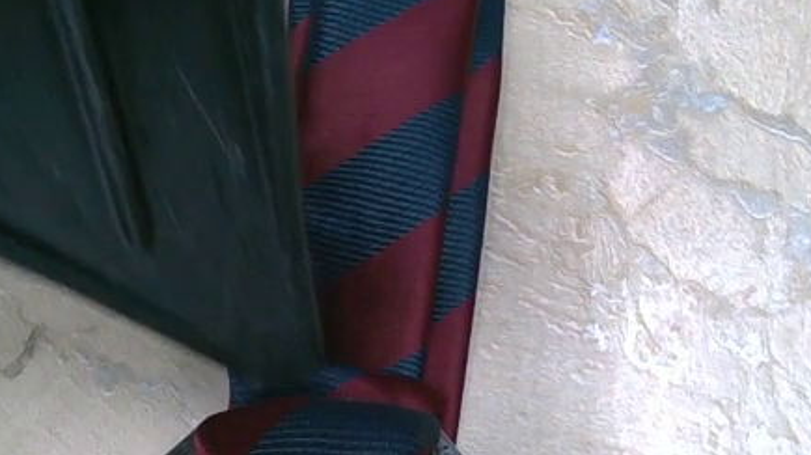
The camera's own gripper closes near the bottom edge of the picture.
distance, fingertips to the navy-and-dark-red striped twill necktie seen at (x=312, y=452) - 1 in.
